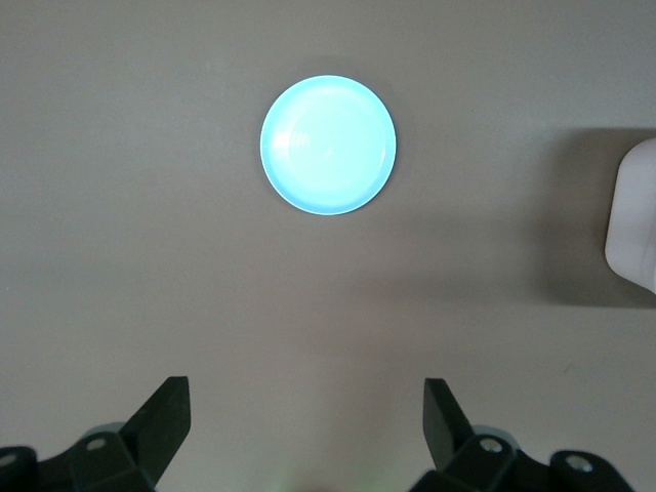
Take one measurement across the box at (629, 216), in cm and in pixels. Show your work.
Real span ≈ 17.5 cm
Endpoints: (629, 151), (629, 281)
Apparent span = 281 - 151 = 130 px
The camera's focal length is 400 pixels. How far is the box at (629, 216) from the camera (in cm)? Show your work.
Depth = focal length · real span / apparent span = 400 · 17.5 / 130 = 53.8 cm
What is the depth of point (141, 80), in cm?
54.9
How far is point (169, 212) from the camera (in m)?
0.585
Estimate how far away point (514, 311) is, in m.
0.599
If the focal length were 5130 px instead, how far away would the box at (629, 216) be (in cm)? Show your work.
Depth = focal length · real span / apparent span = 5130 · 17.5 / 130 = 690.6 cm
